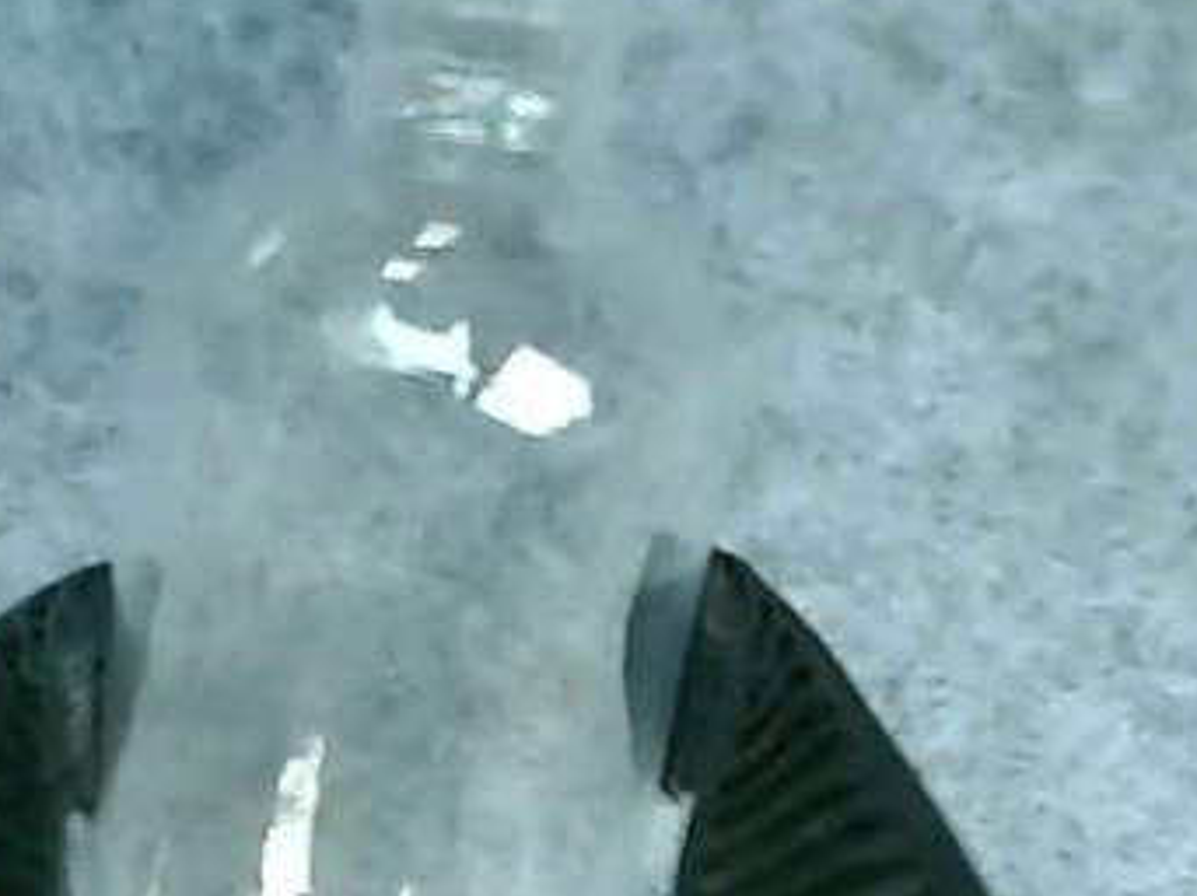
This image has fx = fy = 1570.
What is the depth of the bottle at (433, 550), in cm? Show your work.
Actual span ≈ 4.1 cm
Endpoints: (148, 515), (641, 576)
Apparent span = sqrt((641 - 148)^2 + (576 - 515)^2) = 497 px
Depth = focal length * actual span / apparent span = 1570 * 4.1 / 497 = 13.0 cm
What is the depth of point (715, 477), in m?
0.129
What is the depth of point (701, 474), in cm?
12.8
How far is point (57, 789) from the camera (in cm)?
9.7
